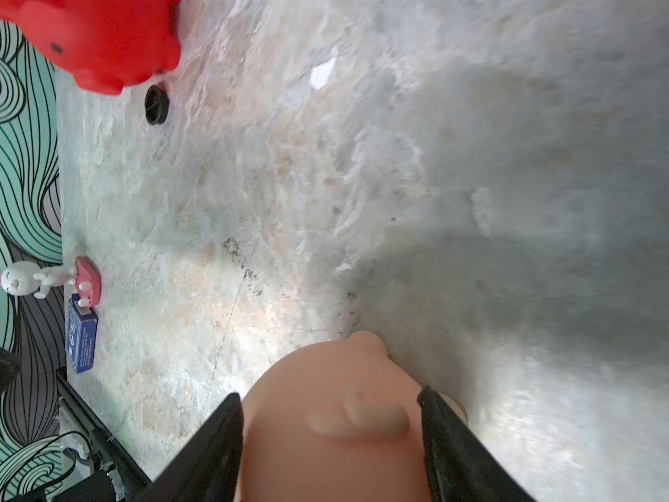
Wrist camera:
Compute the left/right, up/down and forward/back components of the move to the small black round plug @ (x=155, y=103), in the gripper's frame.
left: 16.9 centimetres / up: 8.3 centimetres / forward: 24.2 centimetres
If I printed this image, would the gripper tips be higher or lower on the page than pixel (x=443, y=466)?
higher
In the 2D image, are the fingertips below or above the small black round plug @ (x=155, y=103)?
below
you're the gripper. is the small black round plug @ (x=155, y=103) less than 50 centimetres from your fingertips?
yep
